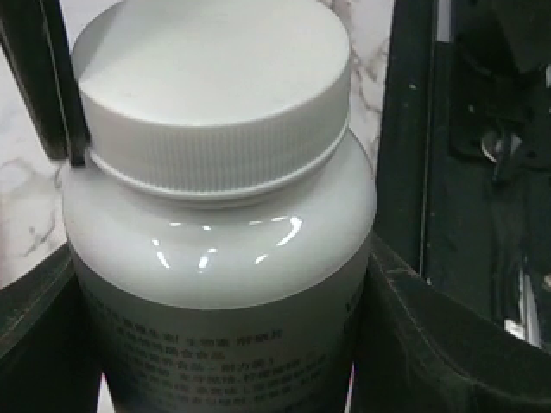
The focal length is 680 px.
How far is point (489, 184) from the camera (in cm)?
44.9
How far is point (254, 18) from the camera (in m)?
0.097
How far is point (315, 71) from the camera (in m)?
0.087
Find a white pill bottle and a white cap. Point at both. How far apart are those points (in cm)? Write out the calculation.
White pill bottle: at (218, 206), depth ≈ 8.7 cm
White cap: at (215, 83), depth ≈ 8.5 cm
Offset across the image ≈ 1.6 cm
Depth offset = 8.7 - 8.5 = 0.2 cm
Straight-line distance = √(offset across the image² + depth offset²) = √(1.6² + 0.2²) = 1.6 cm
